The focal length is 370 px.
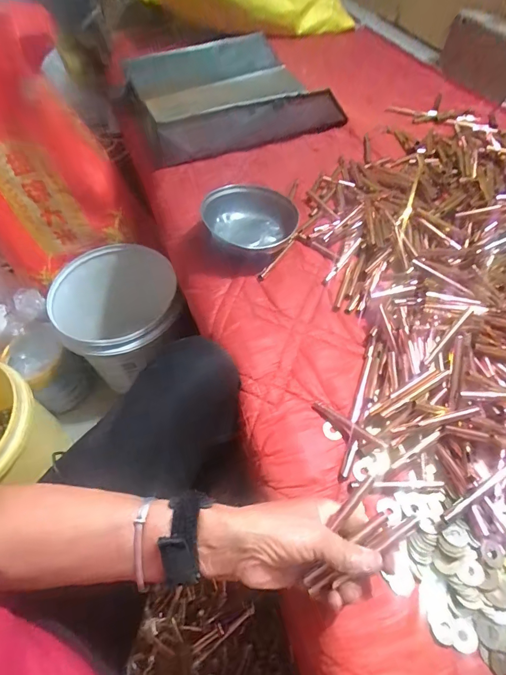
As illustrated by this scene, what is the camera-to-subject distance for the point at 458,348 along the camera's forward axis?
41.4 cm

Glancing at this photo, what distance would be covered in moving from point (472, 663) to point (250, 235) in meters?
0.541

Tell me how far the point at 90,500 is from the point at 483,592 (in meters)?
0.343

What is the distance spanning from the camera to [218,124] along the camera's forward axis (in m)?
0.656

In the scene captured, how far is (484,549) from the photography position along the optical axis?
33.4 cm

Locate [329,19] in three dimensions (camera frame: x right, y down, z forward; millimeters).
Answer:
(203, -842, 982)

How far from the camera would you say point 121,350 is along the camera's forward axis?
2.353ft

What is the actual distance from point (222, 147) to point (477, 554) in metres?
0.732

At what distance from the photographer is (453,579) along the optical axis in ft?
1.072

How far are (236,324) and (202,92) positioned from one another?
68.7 centimetres

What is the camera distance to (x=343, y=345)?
1.558 ft

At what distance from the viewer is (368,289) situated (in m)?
0.513

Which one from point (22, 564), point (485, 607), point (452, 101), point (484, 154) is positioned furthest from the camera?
point (452, 101)

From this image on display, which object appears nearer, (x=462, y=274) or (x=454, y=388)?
(x=454, y=388)

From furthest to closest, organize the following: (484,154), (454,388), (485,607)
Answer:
(484,154)
(454,388)
(485,607)

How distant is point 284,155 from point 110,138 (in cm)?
73.7

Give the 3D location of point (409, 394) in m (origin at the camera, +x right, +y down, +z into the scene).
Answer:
(0.168, 0.061, 0.399)

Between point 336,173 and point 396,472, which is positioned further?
point 336,173

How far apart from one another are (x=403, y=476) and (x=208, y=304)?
32.0cm

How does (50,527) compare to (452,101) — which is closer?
(50,527)

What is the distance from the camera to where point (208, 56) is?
73.4cm

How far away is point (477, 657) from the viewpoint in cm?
30.4

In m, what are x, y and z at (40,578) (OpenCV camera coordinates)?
(-0.165, 0.187, 0.288)
